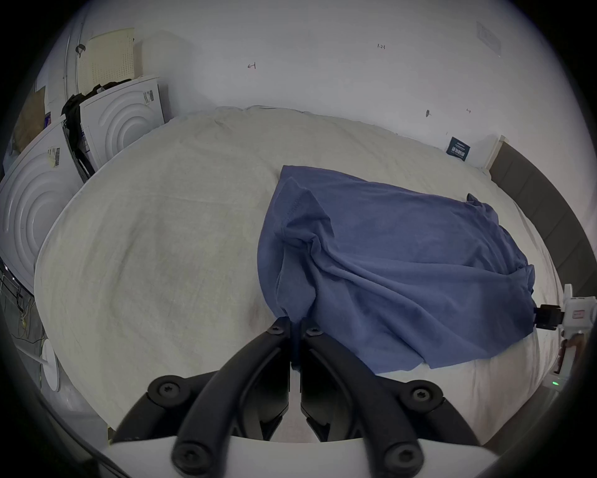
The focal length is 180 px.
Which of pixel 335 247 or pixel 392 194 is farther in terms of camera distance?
pixel 392 194

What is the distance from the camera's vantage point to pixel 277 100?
76.2 cm

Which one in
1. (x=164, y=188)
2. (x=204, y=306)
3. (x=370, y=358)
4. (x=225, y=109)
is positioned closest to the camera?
(x=370, y=358)

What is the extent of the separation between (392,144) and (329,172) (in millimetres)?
440

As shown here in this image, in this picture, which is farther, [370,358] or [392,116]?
[392,116]

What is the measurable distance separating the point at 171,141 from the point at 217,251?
0.481 metres

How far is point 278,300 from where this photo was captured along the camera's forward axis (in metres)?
0.139

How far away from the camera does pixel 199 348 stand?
0.123 metres

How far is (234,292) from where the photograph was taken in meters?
0.161

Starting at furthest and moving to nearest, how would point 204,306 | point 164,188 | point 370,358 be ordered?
point 164,188 > point 204,306 > point 370,358

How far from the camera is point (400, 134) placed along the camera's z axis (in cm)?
77.8

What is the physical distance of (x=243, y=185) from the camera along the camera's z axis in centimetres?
26.5

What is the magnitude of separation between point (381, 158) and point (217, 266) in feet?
1.457

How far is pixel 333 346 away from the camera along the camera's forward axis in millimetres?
74

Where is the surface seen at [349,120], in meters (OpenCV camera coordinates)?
(0.244, -0.562, 0.704)

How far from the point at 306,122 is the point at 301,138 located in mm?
197

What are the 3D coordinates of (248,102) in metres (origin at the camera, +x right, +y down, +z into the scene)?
(-0.279, -0.762, 0.784)

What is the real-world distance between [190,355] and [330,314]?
0.132 metres

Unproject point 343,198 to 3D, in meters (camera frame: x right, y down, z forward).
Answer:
(0.065, -0.058, 0.249)

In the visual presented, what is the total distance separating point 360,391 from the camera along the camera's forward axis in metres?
0.043

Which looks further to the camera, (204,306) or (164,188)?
(164,188)

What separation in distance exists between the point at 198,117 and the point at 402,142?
89.9 centimetres

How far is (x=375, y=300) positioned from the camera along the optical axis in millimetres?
152
